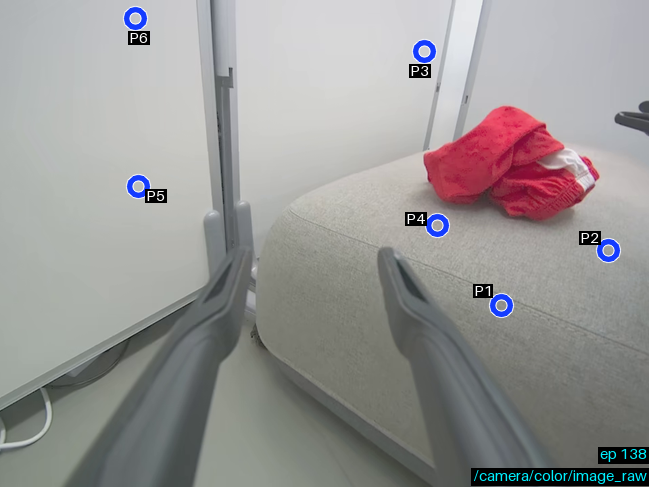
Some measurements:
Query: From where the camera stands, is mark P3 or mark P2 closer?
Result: mark P2
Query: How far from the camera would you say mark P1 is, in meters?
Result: 0.293
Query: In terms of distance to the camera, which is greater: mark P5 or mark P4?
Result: mark P5
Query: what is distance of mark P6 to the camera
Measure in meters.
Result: 0.440
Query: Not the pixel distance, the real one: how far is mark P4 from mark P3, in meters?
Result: 1.021
